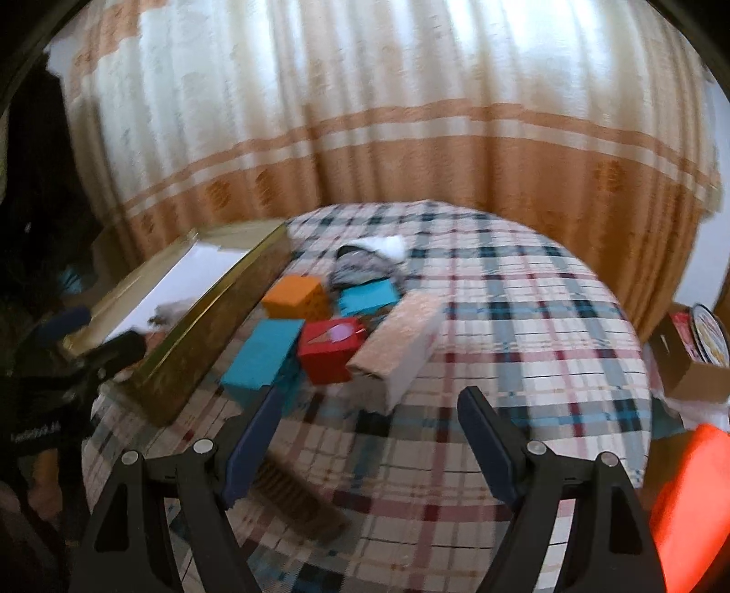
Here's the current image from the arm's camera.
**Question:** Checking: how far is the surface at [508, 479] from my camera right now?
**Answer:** Around 6.2 centimeters

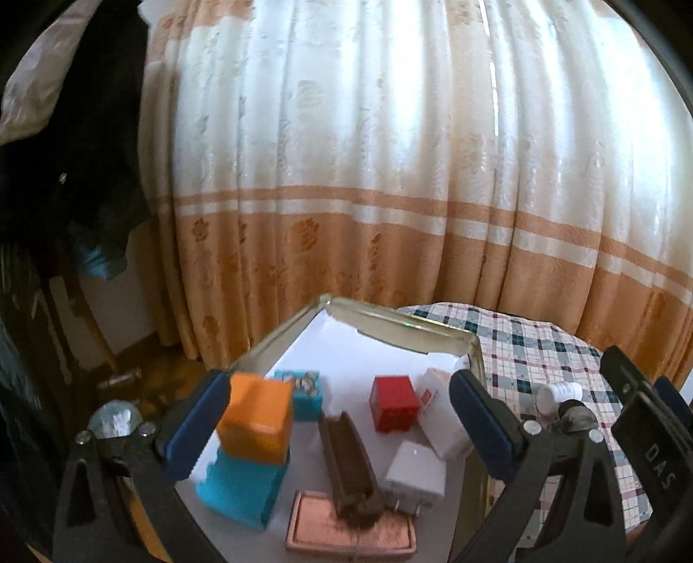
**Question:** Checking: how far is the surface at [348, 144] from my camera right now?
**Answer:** Around 53.7 centimeters

